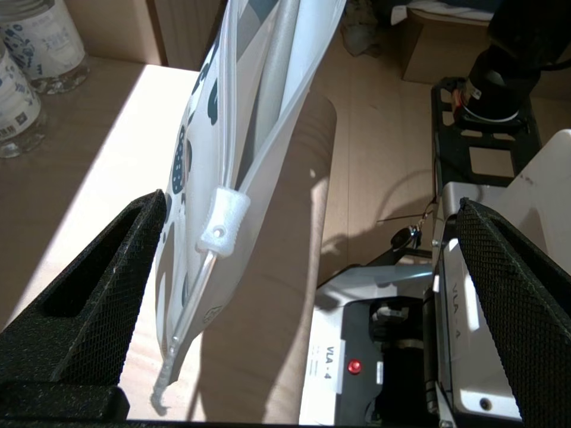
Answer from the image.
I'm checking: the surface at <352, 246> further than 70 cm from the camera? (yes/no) yes
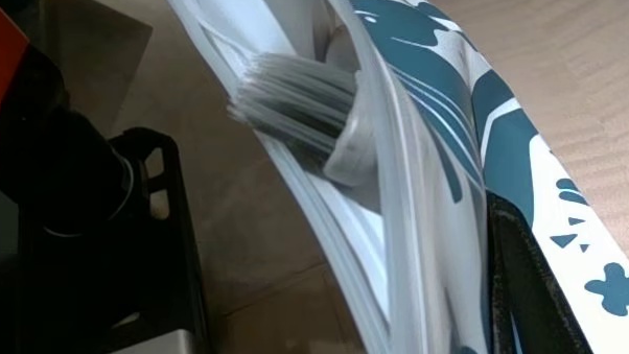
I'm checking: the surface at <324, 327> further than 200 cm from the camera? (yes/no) no
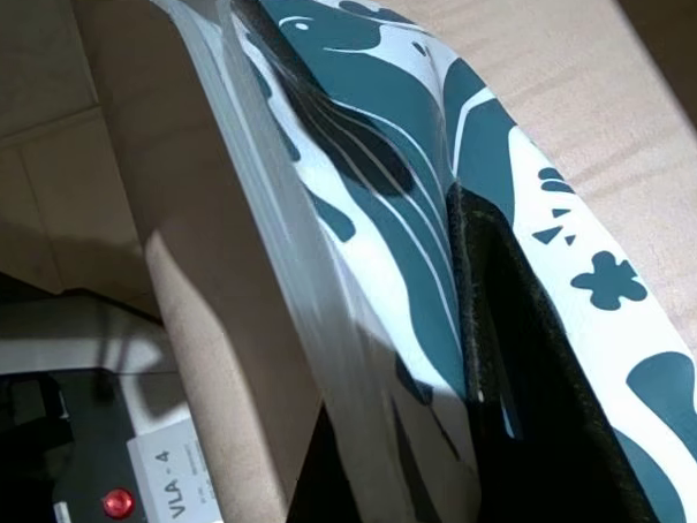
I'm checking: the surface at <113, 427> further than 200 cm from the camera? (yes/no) no
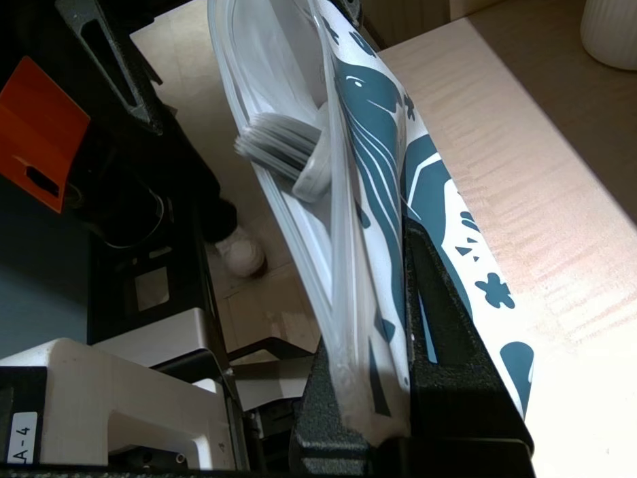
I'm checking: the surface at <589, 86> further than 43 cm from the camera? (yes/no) no
